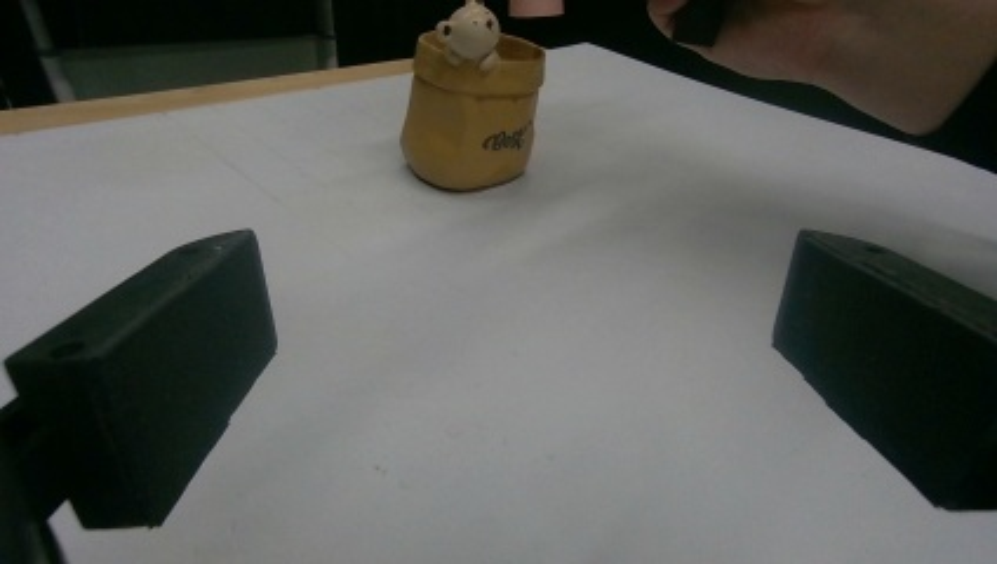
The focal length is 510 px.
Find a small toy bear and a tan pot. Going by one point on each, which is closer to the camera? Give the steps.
Small toy bear: at (469, 31), depth ≈ 25.4 cm
Tan pot: at (471, 106), depth ≈ 28.2 cm
Depths: 25.4 < 28.2
Answer: small toy bear
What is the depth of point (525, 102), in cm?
29.9
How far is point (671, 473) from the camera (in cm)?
17.4
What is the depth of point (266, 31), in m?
1.604
